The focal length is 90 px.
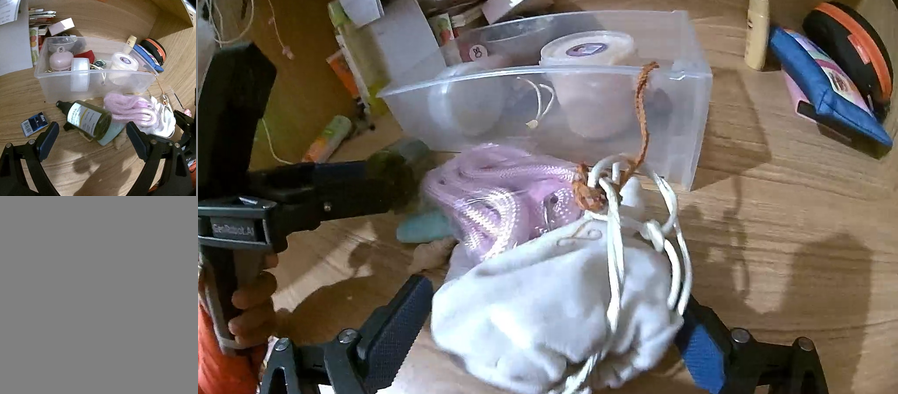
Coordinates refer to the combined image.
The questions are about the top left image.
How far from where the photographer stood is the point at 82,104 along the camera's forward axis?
0.384ft

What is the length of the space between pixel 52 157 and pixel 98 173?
0.073 m

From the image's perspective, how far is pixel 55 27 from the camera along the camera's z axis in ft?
0.598

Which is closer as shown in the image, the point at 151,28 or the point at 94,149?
the point at 94,149

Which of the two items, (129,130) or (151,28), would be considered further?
(151,28)

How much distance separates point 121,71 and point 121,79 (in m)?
0.021

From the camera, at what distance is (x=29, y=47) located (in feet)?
0.500

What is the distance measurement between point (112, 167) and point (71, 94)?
14.2 centimetres

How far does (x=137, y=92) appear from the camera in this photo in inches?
9.55

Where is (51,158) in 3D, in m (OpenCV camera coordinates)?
(-0.067, 0.089, 0.102)

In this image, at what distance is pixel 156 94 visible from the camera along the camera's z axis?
276 mm

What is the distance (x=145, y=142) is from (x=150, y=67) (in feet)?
0.680

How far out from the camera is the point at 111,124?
0.480 feet

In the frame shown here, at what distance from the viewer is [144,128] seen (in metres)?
0.149

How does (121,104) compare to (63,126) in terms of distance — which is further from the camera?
(121,104)

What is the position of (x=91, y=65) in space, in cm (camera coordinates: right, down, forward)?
(-1.5, -7.8, 21.4)

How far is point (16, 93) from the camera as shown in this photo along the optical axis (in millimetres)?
141
